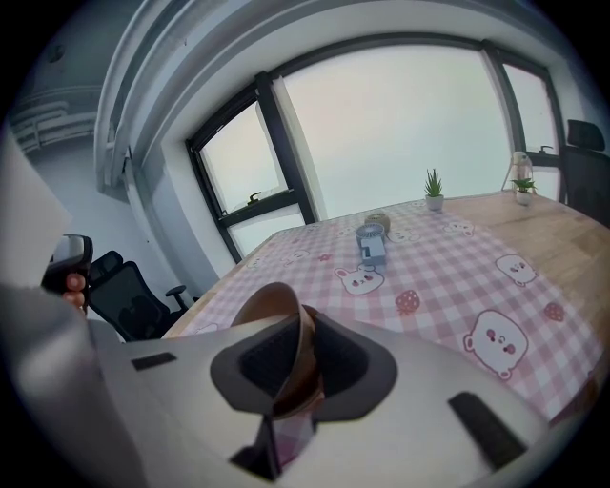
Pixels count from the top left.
Input: How much distance separates the camera from the spot at column 356, row 253?
Output: The spot at column 356, row 253 sits about 0.331 m away.
Input: Give me the depth of the spot at column 256, row 121.
Output: That's 0.821 m.
Input: Which is at less depth: the spot at column 283, row 331 or the spot at column 370, row 174?
Output: Going with the spot at column 283, row 331.
Input: Checking: how far is the spot at column 283, row 245 from the spot at column 283, row 331?
Output: Somewhere around 0.478 m.
Input: Need depth of the spot at column 285, row 355 from the camera.
Output: About 0.076 m.
